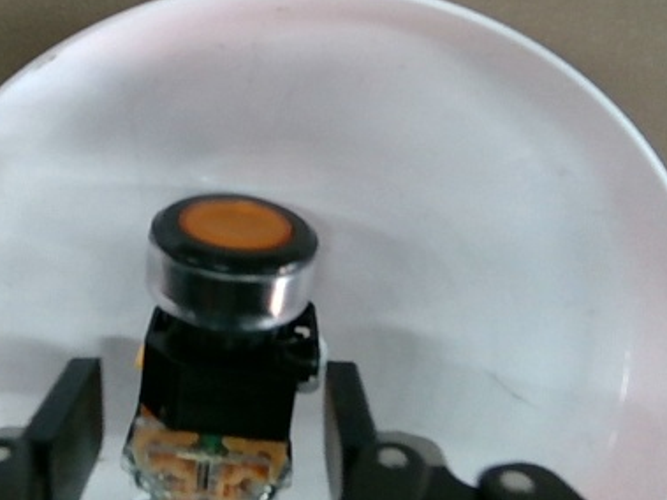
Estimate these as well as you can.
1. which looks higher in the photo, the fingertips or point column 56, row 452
the fingertips
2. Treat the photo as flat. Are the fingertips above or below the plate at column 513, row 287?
below
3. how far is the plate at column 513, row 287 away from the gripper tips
7.6 cm
